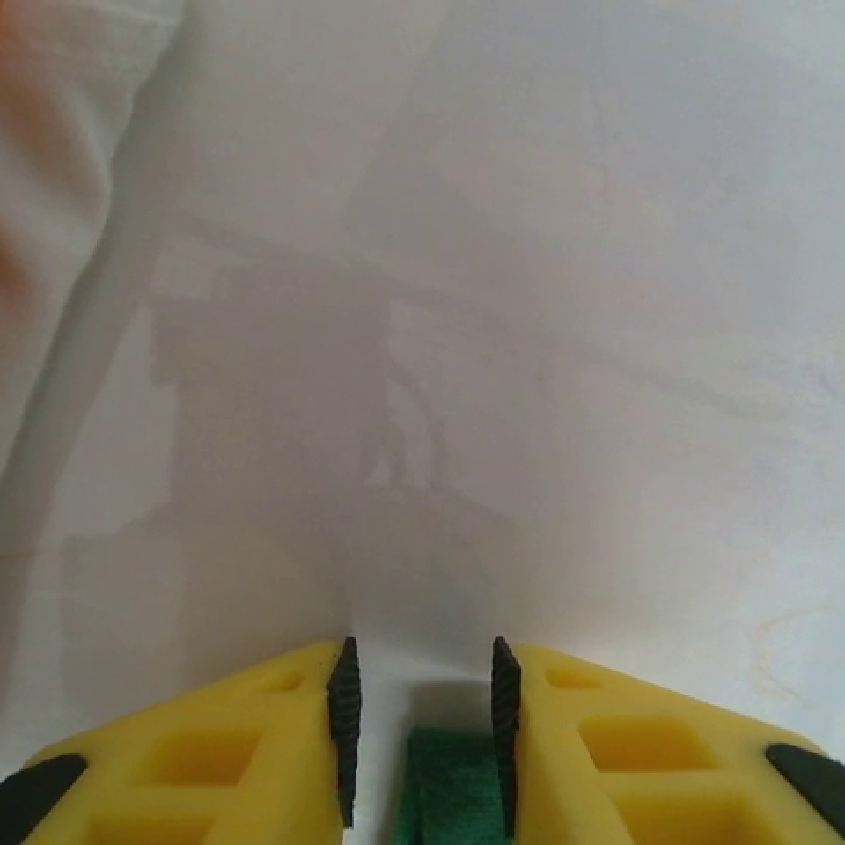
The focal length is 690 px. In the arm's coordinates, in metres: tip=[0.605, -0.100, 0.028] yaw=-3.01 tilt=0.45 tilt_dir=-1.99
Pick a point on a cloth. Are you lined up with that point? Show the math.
Cloth: at (451, 805)
Spot straight below the gripper: (425, 677)
Error right in the picture ≈ 0.004 m
Error up in the picture ≈ -0.019 m
Picture right, in the arm's axes = (cos(yaw), sin(yaw)) = (cos(-3.01), sin(-3.01)) = (-0.991, -0.131)
Picture up, in the arm's axes = (-sin(yaw), cos(yaw)) = (0.131, -0.991)
Move = error right × picture right + error up × picture up = 0.004 × (-0.991, -0.131) + (-0.019) × (0.131, -0.991) = (-0.006, 0.018) m
New position = tip + move = (0.605, -0.100) + (-0.006, 0.018) = (0.599, -0.082) m
Length of the move = √((-0.006)² + 0.018²) = 0.019 m
Lined up (within 0.02 m)? 0.019 < 0.02, so yes
